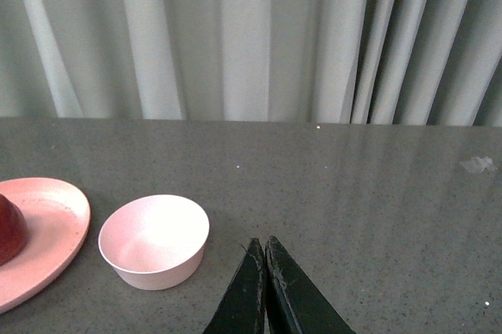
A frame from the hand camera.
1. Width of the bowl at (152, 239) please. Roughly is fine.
123 millimeters
